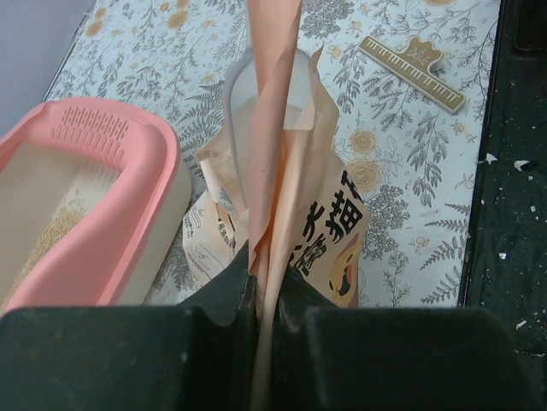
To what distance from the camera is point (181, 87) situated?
50.4cm

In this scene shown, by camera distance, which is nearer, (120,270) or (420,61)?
(120,270)

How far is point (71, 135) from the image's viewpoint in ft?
1.353

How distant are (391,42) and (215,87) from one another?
0.240 metres

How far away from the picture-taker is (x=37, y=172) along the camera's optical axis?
468 mm

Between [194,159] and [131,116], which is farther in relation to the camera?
[194,159]

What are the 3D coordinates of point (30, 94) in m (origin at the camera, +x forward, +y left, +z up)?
(0.631, 0.451, 0.217)

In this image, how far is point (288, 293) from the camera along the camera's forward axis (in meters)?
0.089

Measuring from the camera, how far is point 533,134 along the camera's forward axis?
12.63 inches

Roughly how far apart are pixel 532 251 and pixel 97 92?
0.640m

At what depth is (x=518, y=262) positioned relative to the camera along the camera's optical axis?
289 millimetres

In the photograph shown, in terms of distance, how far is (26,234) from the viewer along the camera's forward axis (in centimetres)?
48.0

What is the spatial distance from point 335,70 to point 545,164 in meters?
0.246

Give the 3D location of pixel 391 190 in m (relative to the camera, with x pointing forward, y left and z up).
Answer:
(0.346, -0.129, 0.019)

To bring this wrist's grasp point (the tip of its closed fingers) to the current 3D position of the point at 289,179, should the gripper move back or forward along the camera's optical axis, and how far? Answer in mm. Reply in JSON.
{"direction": "back", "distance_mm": 61}

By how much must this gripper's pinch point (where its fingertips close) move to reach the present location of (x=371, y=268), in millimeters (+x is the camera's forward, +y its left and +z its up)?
(177, -103, -40)

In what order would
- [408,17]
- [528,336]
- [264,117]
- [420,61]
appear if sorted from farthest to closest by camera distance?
[408,17]
[420,61]
[528,336]
[264,117]

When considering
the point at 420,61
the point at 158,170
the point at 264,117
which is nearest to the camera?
the point at 264,117

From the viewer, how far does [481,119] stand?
34.0cm

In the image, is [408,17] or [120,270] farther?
[408,17]

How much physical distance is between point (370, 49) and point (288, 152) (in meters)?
0.384

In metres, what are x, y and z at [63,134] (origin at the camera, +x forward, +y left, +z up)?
(0.418, 0.256, 0.094)

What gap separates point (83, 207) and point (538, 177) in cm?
54.5

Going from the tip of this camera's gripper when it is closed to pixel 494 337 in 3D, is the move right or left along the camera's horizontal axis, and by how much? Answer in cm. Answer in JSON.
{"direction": "right", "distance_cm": 2.3}

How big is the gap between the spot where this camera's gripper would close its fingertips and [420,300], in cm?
21.8

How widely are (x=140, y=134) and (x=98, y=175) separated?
182mm

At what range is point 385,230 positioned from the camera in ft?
1.096
